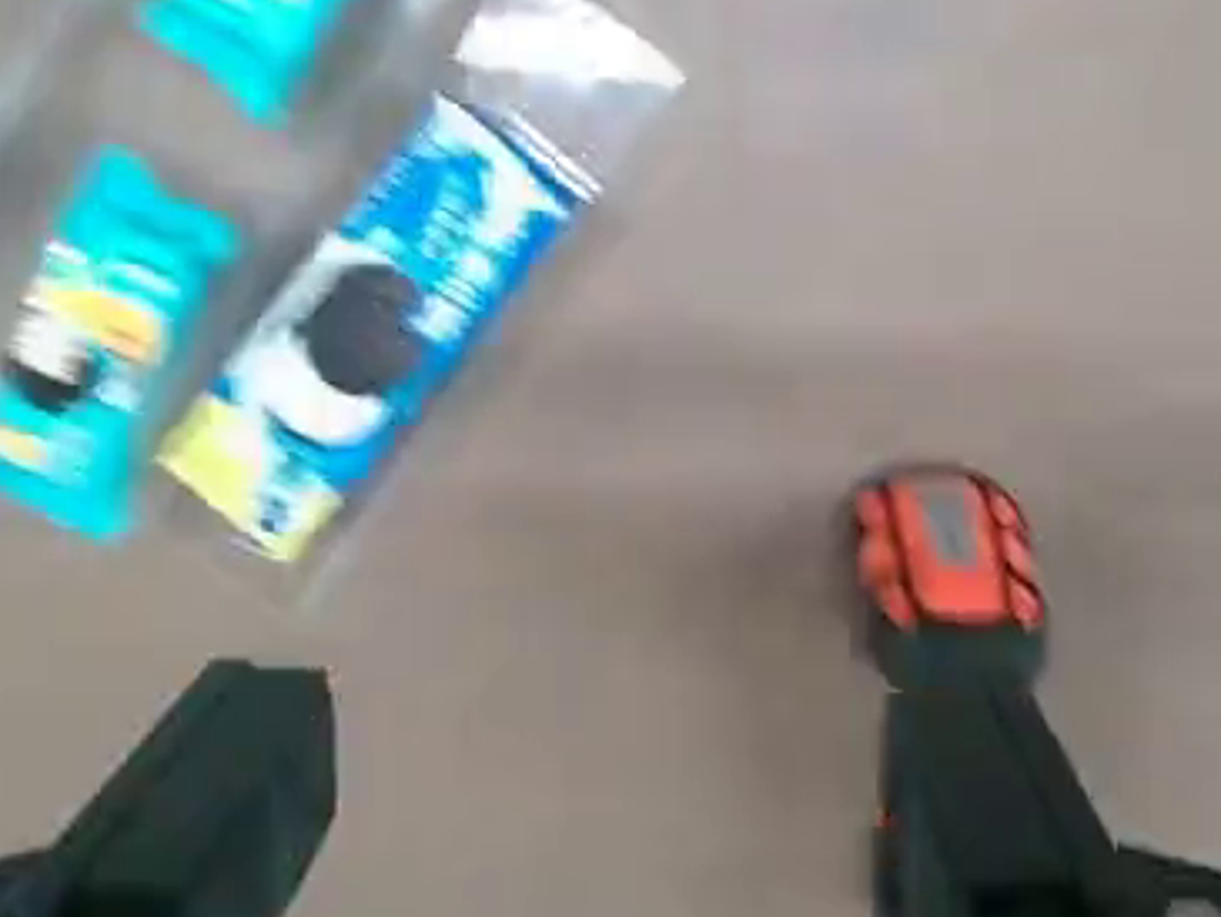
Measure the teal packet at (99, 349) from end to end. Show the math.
Actual size ≈ 12.0 cm
Edge pixels: (36, 509), (163, 188)
Apparent size = √((163 − 36)² + (509 − 188)²) = 345 px
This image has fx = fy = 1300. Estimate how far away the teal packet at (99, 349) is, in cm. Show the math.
Distance = focal length × actual size ÷ apparent size = 1300 × 12.0 ÷ 345 = 45.2 cm
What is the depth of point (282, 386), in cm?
48.0
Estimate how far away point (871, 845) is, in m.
0.591
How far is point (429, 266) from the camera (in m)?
0.475
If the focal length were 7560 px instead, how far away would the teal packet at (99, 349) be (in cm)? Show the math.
Distance = focal length × actual size ÷ apparent size = 7560 × 12.0 ÷ 345 = 263.0 cm
